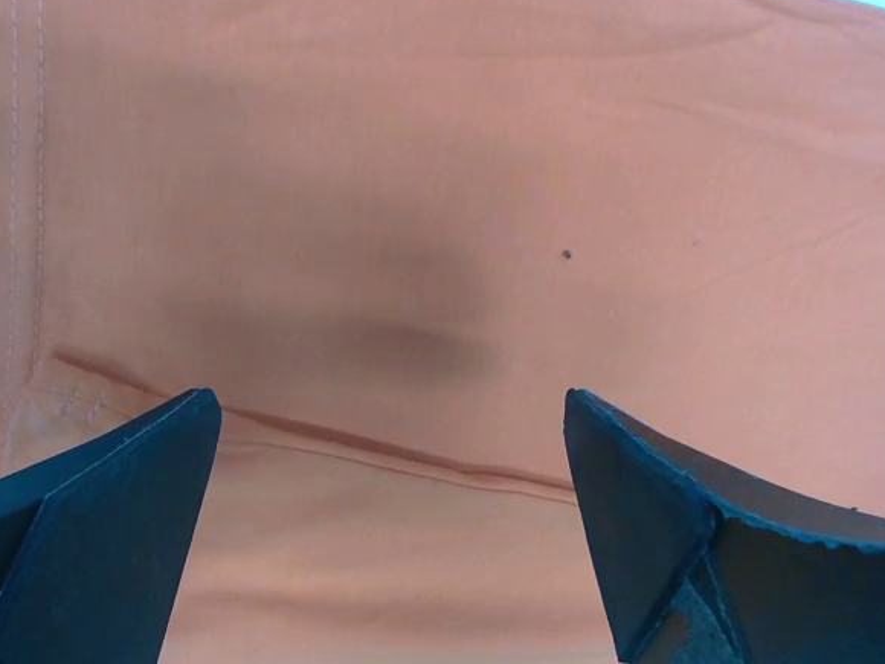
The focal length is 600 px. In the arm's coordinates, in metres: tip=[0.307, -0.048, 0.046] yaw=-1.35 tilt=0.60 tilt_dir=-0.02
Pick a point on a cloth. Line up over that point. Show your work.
Cloth: at (386, 186)
Going straight down, the gripper lands at: (374, 354)
Offset right in the image ≈ 0.003 m
Offset up in the image ≈ 0.050 m
Image right, in the arm's axes = (cos(yaw), sin(yaw)) = (cos(-1.35), sin(-1.35)) = (0.219, -0.976)
Image up, in the arm's axes = (-sin(yaw), cos(yaw)) = (0.976, 0.219)
Move = offset right × image right + offset up × image up = 0.003 × (0.219, -0.976) + 0.050 × (0.976, 0.219) = (0.049, 0.008) m
New position = tip + move = (0.307, -0.048) + (0.049, 0.008) = (0.356, -0.040) m
Length of the move = √(0.049² + 0.008²) = 0.050 m
Lined up already (within 0.02 m)? 0.050 ≥ 0.02, so no
